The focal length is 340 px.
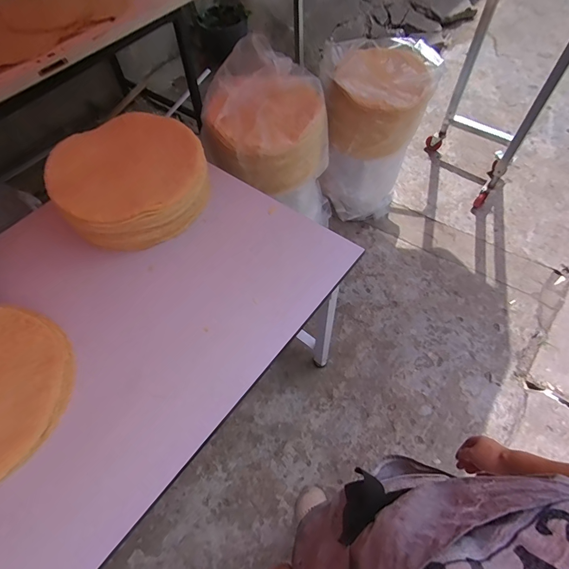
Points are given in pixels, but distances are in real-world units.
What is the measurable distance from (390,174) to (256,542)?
1555 mm

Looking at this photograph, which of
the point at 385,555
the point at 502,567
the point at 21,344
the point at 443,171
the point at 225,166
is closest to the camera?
the point at 502,567

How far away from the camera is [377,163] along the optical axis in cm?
148.2

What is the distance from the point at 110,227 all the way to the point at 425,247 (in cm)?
143.4

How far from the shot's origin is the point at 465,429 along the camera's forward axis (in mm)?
1282

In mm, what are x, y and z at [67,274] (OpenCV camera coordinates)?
(-519, -23, 822)

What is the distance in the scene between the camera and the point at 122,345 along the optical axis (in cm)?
72.6

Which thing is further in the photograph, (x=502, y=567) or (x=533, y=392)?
(x=533, y=392)

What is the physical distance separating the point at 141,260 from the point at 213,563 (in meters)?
1.020

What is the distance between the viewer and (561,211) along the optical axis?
1805mm

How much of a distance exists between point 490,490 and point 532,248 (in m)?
1.789

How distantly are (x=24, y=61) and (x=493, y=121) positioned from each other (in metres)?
2.572

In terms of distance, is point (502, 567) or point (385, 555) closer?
point (502, 567)

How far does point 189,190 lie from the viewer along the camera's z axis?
802 mm

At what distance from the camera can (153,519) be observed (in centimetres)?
118.3

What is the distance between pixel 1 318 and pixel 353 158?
4.221 feet

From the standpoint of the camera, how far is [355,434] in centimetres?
128.0

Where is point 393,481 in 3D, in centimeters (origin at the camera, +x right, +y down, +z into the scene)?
(15.6, 28.0, 48.9)

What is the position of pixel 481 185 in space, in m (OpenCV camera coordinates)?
(1.088, -0.547, 1.894)

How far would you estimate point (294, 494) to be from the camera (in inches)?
46.94

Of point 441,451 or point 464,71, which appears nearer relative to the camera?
point 441,451

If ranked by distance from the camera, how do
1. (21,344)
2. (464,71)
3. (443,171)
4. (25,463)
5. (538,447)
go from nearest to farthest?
1. (25,463)
2. (21,344)
3. (538,447)
4. (464,71)
5. (443,171)

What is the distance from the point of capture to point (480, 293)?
156.5 centimetres
